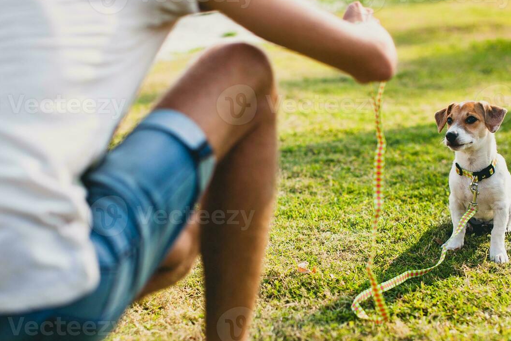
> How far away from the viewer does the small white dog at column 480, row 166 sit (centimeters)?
160.7 cm.
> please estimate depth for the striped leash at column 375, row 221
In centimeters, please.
123.5 cm.
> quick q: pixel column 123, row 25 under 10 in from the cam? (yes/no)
No.
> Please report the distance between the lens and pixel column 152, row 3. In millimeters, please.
797 mm.
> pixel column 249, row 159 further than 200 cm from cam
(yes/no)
No.
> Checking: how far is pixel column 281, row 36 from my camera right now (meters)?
0.861 m.
